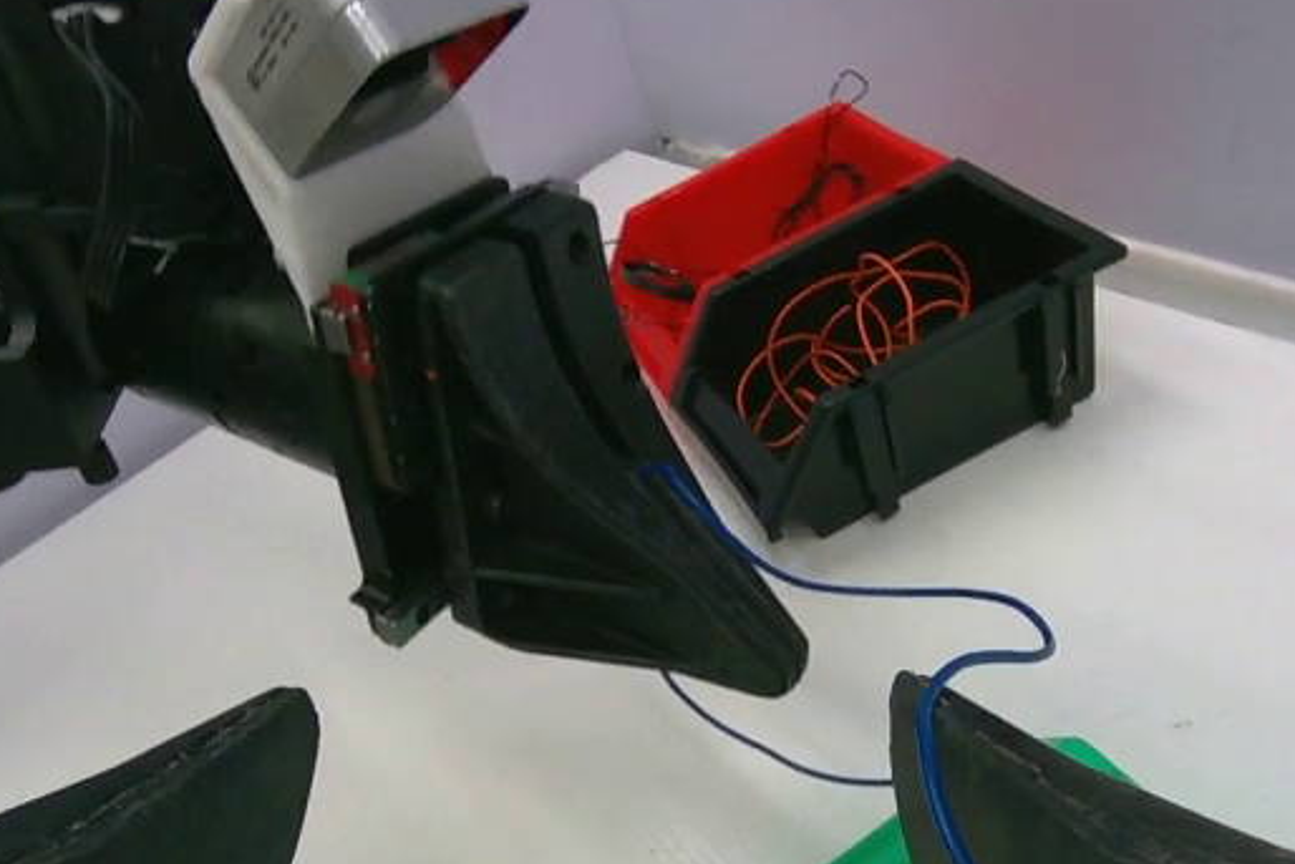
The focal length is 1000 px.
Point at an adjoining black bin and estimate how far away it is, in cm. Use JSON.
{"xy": [1001, 371], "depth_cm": 42.0}
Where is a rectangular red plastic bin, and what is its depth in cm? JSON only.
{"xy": [711, 227], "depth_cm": 57.5}
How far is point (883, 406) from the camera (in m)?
0.399
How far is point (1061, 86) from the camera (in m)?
0.507
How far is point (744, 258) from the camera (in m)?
0.587
